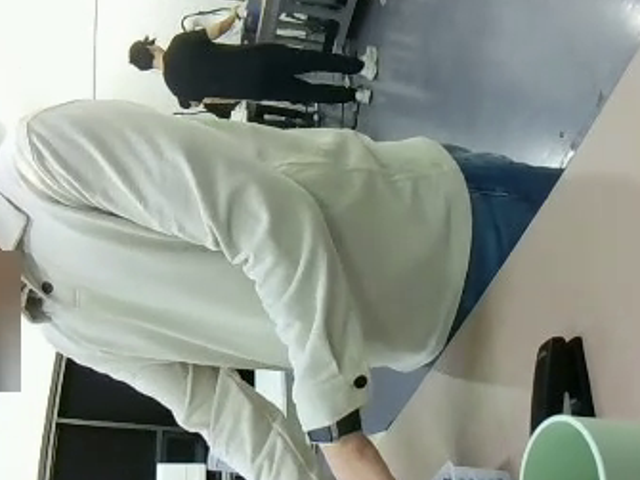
<question>Check: the surface at (41, 14) nearer than 3 m to camera? (yes/no)</question>
<answer>No</answer>
<question>I'd like the distance from the camera to the surface at (512, 364). No need to be exact.</question>
<answer>It's 0.7 m away.</answer>
<question>the depth at the black stapler located at (562, 379)? No need to be exact.</question>
<answer>I'd estimate 0.6 m.</answer>
<question>Range to the surface at (18, 77)? No need to be exact.</question>
<answer>I'd estimate 4.8 m.</answer>
